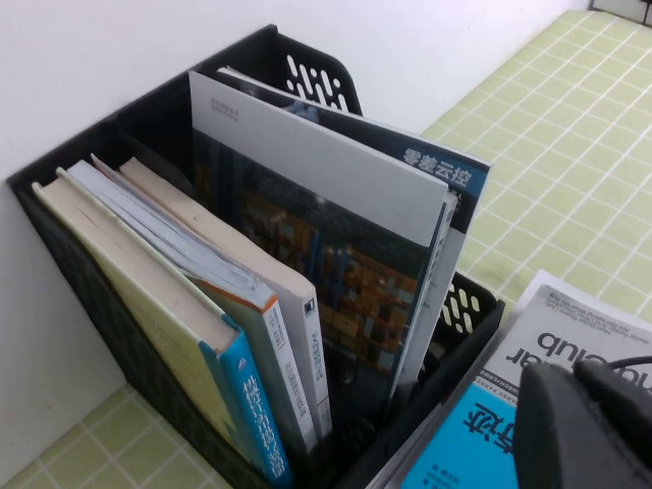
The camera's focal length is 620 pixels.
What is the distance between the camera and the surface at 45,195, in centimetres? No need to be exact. 39 centimetres
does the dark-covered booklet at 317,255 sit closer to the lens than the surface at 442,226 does no
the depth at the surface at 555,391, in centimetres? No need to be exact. 10 centimetres
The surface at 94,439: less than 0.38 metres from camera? no
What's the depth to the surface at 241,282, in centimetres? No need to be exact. 33 centimetres
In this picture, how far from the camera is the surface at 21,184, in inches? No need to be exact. 16 inches
